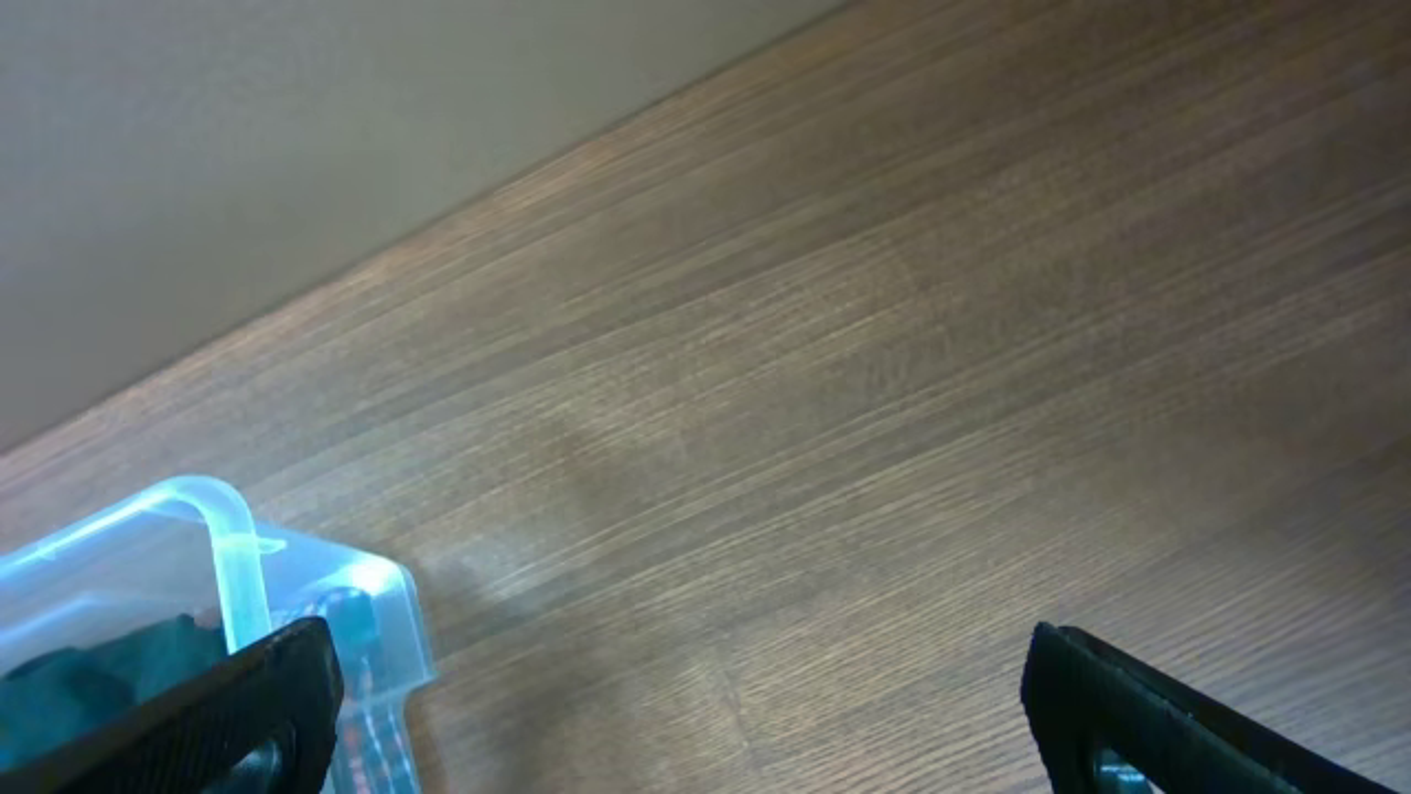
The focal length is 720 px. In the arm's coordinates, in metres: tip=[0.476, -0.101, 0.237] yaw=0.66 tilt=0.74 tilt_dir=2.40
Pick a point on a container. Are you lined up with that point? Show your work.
Container: pixel (173, 554)
Spot straight below the gripper: (782, 628)
Offset right in the image ≈ -0.236 m
Offset up in the image ≈ 0.027 m
Image right, in the arm's axes = (cos(yaw), sin(yaw)) = (cos(0.66), sin(0.66)) = (0.790, 0.613)
Image up, in the arm's axes = (-sin(yaw), cos(yaw)) = (-0.613, 0.790)
Move = offset right × image right + offset up × image up = -0.236 × (0.790, 0.613) + 0.027 × (-0.613, 0.790) = (-0.203, -0.123) m
Goal = tip + move = (0.476, -0.101) + (-0.203, -0.123) = (0.273, -0.224) m
Distance to move = √((-0.203)² + (-0.123)²) = 0.237 m
Lined up (within 0.02 m)? 0.237 ≥ 0.02, so no
